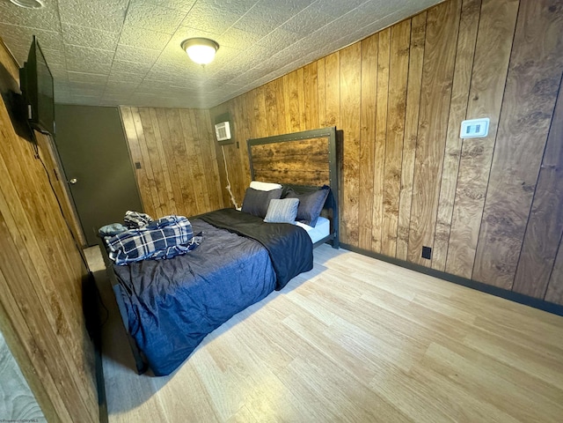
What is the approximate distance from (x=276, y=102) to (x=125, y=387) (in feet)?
10.4

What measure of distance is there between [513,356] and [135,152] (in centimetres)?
505

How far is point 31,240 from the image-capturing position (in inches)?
39.6

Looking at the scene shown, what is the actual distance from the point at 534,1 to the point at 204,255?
2.74 meters

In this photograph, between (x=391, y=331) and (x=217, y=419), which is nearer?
(x=217, y=419)

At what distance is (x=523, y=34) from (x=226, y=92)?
320cm

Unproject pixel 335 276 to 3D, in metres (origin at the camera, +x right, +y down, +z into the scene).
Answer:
(0.55, 0.65, 2.28)

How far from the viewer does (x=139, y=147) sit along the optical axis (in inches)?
155

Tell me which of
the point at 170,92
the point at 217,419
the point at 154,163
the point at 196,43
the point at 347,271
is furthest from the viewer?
the point at 154,163

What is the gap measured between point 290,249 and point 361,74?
6.04 feet

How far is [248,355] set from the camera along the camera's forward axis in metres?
1.47

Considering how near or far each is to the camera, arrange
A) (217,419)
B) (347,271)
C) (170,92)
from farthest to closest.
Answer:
(170,92)
(347,271)
(217,419)

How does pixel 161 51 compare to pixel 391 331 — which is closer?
pixel 391 331

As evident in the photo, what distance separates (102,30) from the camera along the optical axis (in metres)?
1.64

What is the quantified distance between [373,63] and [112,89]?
10.3 ft

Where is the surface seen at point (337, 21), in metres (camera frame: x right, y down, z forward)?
(0.44, -1.50, 1.79)

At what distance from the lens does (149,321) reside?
4.33 ft

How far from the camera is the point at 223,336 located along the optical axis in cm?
165

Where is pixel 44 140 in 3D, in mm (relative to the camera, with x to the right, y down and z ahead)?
(-2898, -866, 2756)

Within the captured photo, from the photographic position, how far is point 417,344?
146 centimetres

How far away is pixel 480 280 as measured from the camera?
1893mm

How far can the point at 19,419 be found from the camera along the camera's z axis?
0.67 metres

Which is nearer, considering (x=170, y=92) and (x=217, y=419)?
(x=217, y=419)
